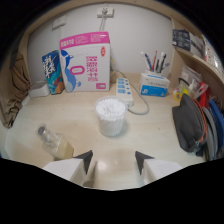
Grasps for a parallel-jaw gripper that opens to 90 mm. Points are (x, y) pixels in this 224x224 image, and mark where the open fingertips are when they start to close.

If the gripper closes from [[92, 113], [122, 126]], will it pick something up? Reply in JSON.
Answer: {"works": true}

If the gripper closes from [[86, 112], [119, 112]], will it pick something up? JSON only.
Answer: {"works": false, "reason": "finger_hits_object"}

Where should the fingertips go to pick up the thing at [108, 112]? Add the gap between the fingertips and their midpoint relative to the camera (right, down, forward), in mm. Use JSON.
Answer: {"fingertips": [[94, 113], [127, 114]], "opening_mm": 90, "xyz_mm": [-3, 5, 230]}

